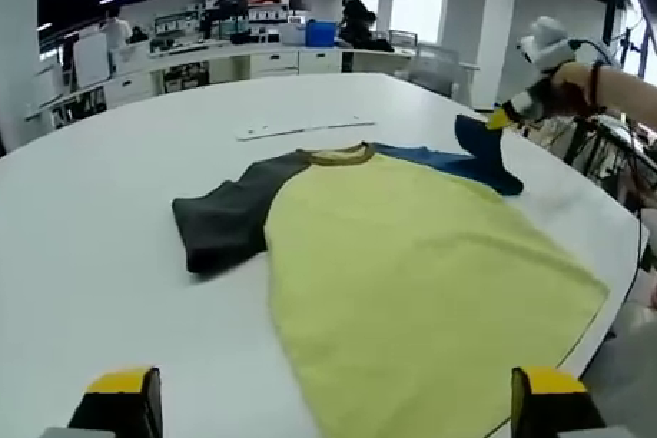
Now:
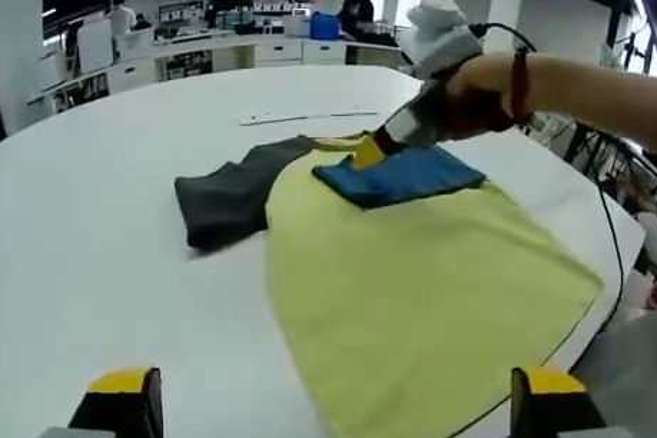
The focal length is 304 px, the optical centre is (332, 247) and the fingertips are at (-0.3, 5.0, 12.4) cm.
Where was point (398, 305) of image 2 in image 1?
[401, 325]
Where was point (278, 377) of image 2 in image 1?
[281, 400]
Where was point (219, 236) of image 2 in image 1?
[218, 260]
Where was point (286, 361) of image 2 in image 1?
[290, 385]
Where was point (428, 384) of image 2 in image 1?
[433, 405]
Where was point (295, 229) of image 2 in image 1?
[296, 249]
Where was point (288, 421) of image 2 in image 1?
out of view
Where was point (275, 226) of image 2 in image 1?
[275, 248]
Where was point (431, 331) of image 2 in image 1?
[434, 350]
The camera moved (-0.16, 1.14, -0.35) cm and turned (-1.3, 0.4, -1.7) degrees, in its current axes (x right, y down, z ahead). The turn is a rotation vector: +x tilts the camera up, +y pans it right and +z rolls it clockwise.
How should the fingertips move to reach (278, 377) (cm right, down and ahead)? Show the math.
Same point in image 1: (281, 400)
Lens distortion: too large to triangulate
Depth ≈ 18.9 cm
Right of the camera ≈ -3.7 cm
Down from the camera ≈ 8.8 cm
From the fingertips = (right, down, depth) - fingertips = (-3.7, 8.8, 18.9) - (-0.3, 5.0, 12.4) = (-3.4, 3.8, 6.5) cm
Would the fingertips close on that exact spot? no
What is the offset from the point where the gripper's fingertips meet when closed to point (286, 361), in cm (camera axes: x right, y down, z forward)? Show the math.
Same point in image 1: (290, 385)
Lens distortion: too large to triangulate
Depth ≈ 19.8 cm
Right of the camera ≈ -3.2 cm
Down from the camera ≈ 7.9 cm
From the fingertips = (right, down, depth) - fingertips = (-3.2, 7.9, 19.8) - (-0.3, 5.0, 12.4) = (-2.9, 2.9, 7.4) cm
Would the fingertips close on that exact spot? no
